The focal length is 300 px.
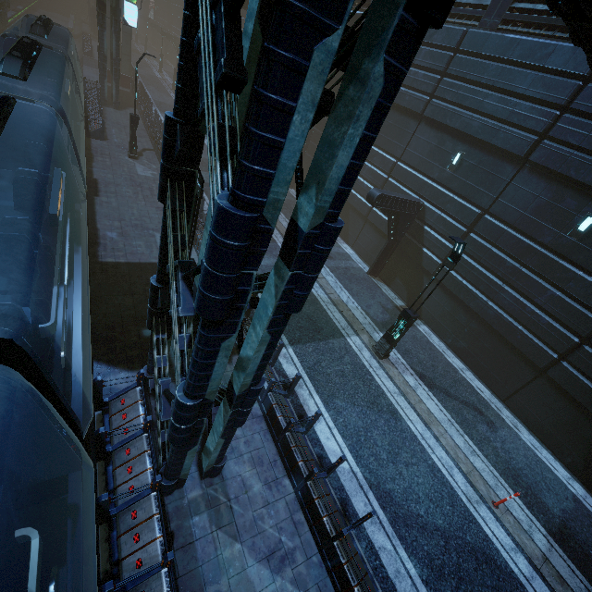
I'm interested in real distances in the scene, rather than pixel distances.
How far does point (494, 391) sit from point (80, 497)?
49.6 feet

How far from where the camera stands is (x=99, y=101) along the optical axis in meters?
21.4

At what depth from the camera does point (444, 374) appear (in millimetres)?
13156

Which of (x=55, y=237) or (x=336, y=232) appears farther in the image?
(x=55, y=237)

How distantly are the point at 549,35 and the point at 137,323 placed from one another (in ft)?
61.0

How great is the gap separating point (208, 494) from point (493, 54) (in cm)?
1903

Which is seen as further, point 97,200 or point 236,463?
point 97,200

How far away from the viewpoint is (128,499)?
18.8 ft

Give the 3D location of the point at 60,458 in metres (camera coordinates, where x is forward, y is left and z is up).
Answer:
(3.99, 3.18, -2.19)

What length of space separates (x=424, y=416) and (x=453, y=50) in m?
16.6

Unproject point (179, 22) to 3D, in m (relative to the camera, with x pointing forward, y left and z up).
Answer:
(53.94, 21.15, 49.81)

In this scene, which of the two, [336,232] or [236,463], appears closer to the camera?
[336,232]

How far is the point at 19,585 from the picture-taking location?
3.90m

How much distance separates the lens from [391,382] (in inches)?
456

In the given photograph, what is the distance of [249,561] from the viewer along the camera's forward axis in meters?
6.02

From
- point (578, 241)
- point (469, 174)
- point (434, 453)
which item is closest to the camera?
point (434, 453)

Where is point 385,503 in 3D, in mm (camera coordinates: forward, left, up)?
(7883, -2377, -5530)

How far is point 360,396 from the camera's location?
1042 cm

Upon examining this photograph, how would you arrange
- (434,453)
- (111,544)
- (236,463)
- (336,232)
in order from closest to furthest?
(336,232) < (111,544) < (236,463) < (434,453)

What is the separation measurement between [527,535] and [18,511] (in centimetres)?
1226

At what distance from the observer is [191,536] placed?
5.99 metres

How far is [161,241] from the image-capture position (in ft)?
17.5

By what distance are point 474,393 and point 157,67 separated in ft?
210
